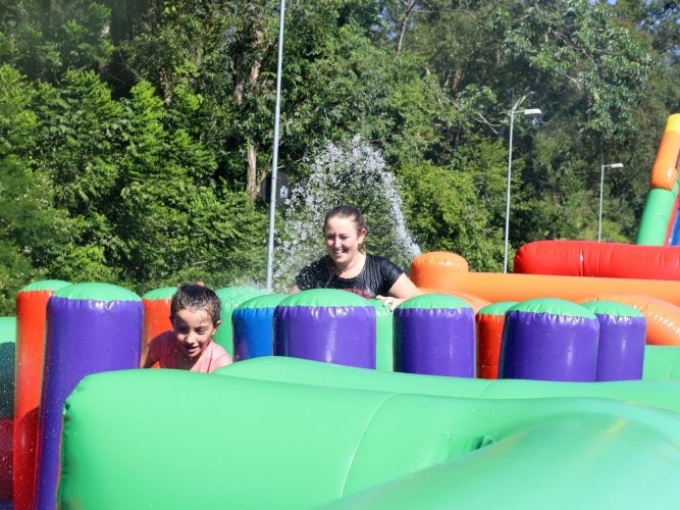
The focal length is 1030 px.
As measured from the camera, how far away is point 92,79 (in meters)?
15.4

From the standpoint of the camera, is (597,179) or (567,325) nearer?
(567,325)

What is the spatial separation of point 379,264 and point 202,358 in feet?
3.34

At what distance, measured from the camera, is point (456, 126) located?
103 ft

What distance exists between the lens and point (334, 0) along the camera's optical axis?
64.5ft

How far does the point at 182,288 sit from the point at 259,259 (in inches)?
552

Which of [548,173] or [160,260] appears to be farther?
[548,173]

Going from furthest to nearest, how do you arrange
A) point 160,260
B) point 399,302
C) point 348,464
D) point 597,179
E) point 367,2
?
point 597,179 > point 367,2 > point 160,260 > point 399,302 > point 348,464

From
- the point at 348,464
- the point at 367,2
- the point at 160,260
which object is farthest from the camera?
the point at 367,2

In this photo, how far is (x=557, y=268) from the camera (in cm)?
853

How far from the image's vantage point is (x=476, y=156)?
30800 mm

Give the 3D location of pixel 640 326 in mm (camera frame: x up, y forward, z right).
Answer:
(-256, 3665, 1072)

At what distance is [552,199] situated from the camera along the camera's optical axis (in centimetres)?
3591

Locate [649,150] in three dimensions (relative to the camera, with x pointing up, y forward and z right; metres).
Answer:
(3.87, 38.08, 11.48)

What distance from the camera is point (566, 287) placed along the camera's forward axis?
280 inches

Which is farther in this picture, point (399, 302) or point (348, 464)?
point (399, 302)

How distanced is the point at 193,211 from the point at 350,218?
41.9ft

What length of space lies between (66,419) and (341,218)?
2.08m

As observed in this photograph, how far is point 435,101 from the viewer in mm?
29513

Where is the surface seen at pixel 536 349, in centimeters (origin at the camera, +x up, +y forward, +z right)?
(-28, 309, 59)

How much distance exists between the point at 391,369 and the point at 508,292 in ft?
12.3

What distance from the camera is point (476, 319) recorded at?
12.1 feet

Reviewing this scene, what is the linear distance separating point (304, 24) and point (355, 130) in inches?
103
